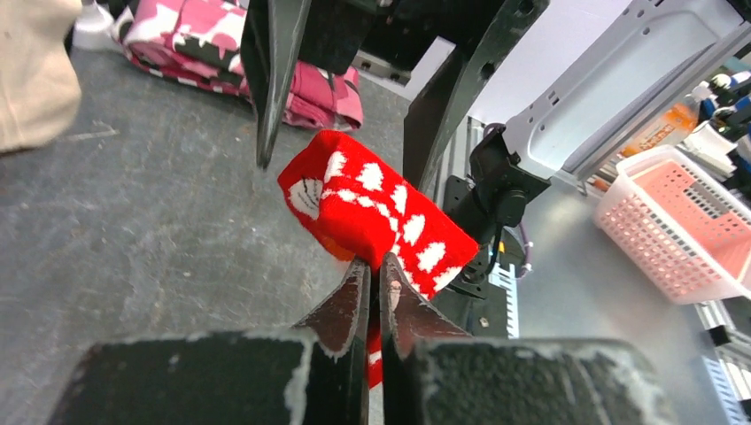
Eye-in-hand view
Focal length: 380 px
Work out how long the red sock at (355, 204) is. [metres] Best guess, 0.082 metres.
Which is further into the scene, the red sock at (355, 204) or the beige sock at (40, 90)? The beige sock, it's more distant.
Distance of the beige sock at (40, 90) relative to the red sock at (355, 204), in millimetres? 257 millimetres
